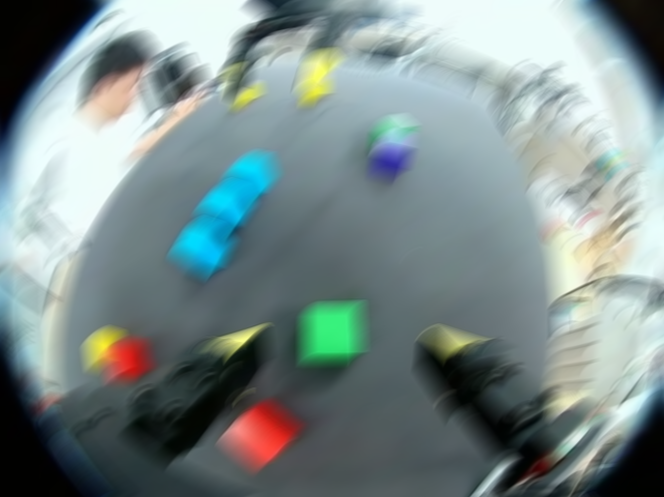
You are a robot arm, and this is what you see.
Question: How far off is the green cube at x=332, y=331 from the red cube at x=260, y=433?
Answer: approx. 0.078 metres

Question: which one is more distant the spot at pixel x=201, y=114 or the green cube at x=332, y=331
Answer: the spot at pixel x=201, y=114

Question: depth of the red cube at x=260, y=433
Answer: approx. 0.087 metres

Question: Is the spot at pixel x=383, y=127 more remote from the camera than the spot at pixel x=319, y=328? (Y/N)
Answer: Y

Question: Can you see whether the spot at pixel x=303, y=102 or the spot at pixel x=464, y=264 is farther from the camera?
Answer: the spot at pixel x=303, y=102

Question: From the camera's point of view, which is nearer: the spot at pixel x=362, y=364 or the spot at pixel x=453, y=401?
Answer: the spot at pixel x=453, y=401

